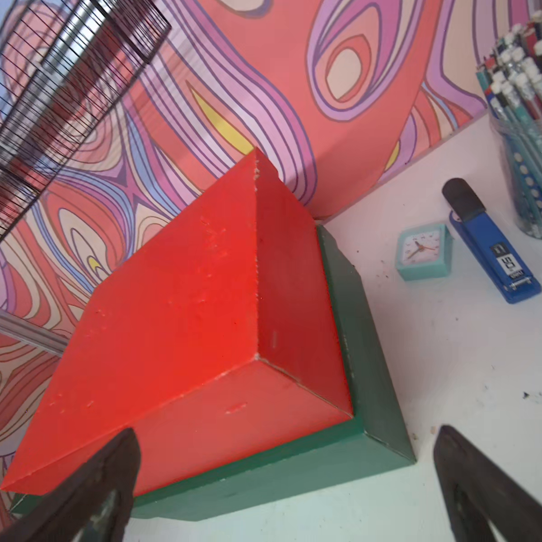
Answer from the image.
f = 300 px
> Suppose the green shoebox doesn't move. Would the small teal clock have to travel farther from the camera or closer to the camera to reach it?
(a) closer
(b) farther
(a)
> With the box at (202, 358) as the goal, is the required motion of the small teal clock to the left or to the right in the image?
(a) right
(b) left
(b)
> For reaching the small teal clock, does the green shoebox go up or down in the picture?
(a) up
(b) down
(a)
